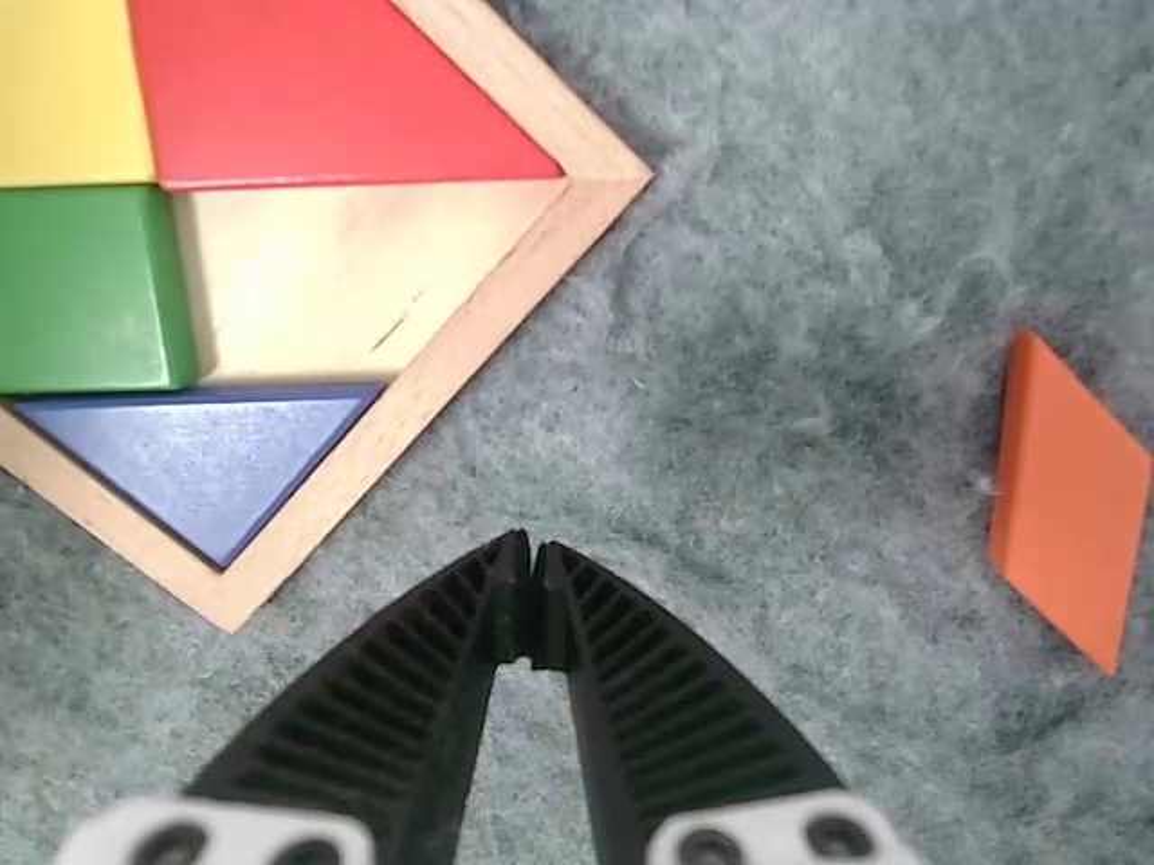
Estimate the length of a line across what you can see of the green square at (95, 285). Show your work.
Physical span ≈ 3.5 cm
Endpoints: (93, 188), (99, 390)
Span in pixels = sqrt((99 - 93)^2 + (390 - 188)^2) = 202 px
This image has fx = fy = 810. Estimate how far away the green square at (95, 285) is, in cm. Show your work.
Depth = focal length * physical span / span in pixels = 810 * 3.5 / 202 = 14.0 cm
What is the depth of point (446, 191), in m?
0.145
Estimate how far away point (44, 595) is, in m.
0.170
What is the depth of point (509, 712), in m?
0.176
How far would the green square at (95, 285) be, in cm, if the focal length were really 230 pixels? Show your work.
Depth = focal length * physical span / span in pixels = 230 * 3.5 / 202 = 4.0 cm
